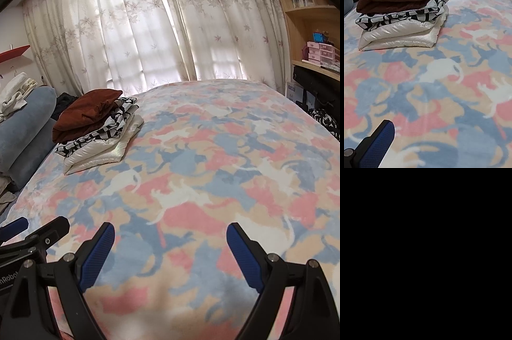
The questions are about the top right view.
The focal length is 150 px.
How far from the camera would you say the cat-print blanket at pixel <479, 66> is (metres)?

0.372 m

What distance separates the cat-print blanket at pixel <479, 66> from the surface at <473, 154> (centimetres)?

23.3 cm

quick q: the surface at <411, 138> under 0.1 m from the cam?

no

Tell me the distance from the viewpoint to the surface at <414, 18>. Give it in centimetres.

42.4 cm

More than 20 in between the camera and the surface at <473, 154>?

no

